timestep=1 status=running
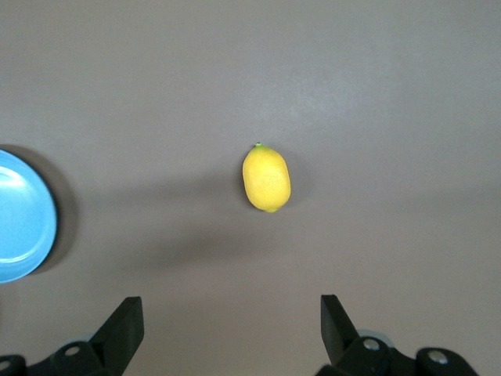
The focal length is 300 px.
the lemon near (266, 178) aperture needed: 0.06 m
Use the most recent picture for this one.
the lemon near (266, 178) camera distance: 0.38 m
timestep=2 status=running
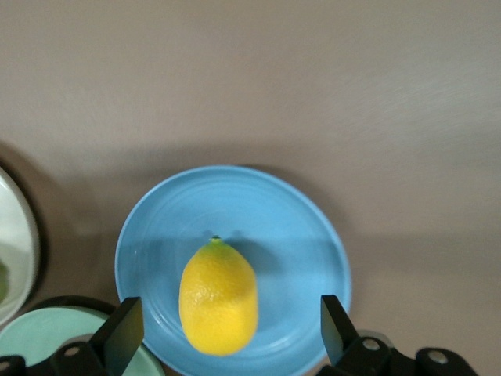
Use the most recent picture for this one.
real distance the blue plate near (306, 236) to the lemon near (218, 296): 0.09 m
